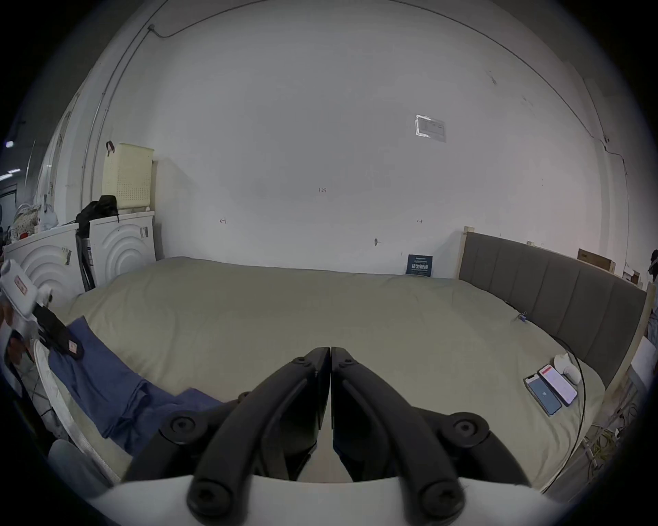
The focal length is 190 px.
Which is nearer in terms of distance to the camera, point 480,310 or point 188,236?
point 480,310

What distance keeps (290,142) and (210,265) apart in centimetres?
87.4

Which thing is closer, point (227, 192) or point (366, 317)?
point (366, 317)

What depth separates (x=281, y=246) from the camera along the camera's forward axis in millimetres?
1148

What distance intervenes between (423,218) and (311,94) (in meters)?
1.05

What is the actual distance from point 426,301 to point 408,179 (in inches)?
28.95

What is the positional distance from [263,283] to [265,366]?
20.28 inches

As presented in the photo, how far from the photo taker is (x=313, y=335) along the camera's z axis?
49.1cm

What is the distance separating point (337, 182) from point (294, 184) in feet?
0.81

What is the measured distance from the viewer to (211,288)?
2.348 feet

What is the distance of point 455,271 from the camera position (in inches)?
45.67

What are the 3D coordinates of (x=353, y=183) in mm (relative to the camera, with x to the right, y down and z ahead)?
(140, -458, 1052)

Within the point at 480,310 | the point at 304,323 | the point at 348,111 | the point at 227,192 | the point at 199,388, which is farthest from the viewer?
the point at 227,192

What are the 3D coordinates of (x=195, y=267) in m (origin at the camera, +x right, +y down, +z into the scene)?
(-0.769, 0.027, 0.958)

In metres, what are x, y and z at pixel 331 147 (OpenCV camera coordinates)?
(0.012, -0.668, 1.001)

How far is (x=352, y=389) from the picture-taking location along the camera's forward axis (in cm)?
6.8

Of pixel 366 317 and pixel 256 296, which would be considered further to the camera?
pixel 256 296

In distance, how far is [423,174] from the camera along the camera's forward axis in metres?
1.02

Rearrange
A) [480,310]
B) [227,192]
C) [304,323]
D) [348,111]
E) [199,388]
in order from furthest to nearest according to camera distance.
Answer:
[227,192] > [348,111] > [480,310] > [304,323] > [199,388]

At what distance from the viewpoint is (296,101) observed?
91.8cm

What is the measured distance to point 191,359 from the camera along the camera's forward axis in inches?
13.02

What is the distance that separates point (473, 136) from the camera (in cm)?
92.9

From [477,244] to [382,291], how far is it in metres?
0.66
